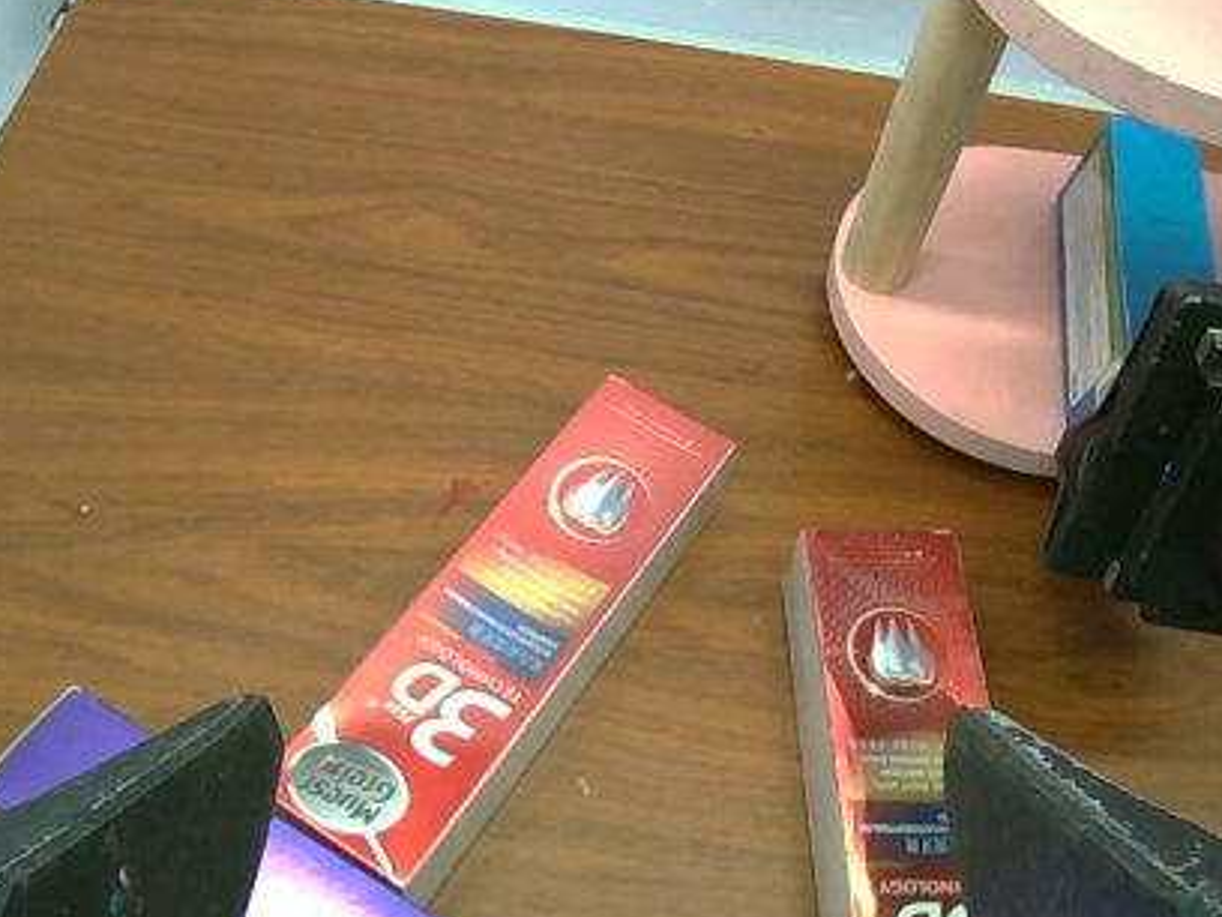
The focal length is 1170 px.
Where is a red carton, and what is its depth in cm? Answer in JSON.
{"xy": [423, 741], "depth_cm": 35.7}
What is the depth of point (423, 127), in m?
0.553
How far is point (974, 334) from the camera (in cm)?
48.6
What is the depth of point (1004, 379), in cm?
47.5
